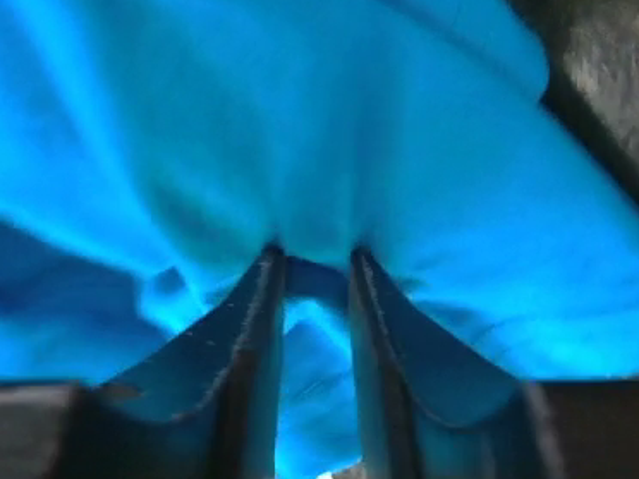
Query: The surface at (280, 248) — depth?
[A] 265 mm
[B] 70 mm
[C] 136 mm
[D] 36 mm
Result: C
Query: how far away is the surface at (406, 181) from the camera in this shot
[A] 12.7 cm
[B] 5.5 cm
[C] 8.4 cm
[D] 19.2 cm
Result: A
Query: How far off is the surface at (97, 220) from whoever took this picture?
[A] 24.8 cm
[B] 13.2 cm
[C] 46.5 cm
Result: B
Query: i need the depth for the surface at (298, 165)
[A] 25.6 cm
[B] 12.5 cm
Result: B
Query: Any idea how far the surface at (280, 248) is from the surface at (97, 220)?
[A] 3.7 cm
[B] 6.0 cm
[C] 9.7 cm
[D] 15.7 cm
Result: A
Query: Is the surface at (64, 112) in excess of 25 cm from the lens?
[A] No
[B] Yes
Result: A
